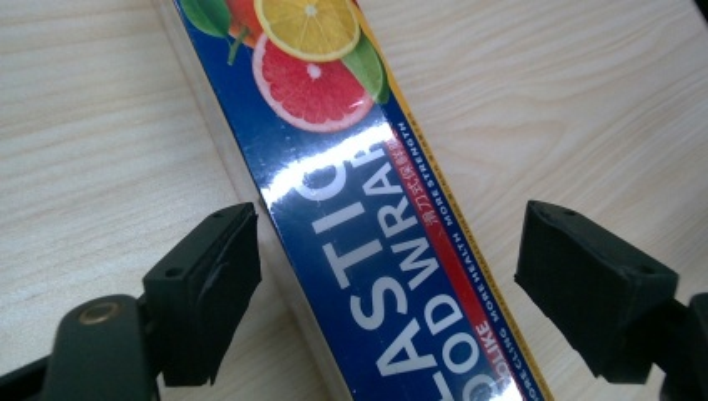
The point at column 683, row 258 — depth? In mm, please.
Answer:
208 mm
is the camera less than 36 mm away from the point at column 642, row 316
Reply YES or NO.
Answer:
NO
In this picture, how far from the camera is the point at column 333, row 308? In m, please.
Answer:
0.085 m
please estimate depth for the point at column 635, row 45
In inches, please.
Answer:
9.4 in
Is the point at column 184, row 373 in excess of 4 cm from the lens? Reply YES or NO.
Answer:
YES
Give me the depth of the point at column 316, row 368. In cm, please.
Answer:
13.1 cm
